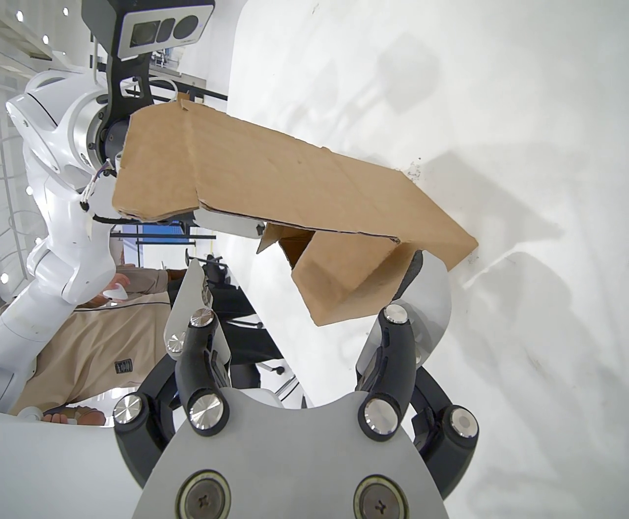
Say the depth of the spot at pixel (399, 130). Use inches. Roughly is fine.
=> Looks like 7 in.
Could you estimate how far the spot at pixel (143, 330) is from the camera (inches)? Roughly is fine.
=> Around 27 in.
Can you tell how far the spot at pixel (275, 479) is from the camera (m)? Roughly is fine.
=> Estimated at 0.05 m.
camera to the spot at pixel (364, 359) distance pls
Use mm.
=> About 85 mm.
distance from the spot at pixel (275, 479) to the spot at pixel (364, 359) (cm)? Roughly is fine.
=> Approximately 5 cm.
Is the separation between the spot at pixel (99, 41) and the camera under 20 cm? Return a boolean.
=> True
